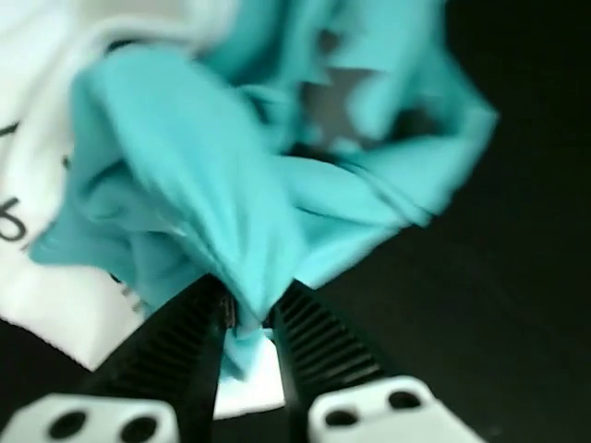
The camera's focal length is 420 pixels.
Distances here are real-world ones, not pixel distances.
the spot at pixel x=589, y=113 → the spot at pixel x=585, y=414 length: 15.9 centimetres
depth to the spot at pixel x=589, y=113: 19.4 centimetres
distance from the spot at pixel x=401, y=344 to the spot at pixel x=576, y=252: 9.9 centimetres
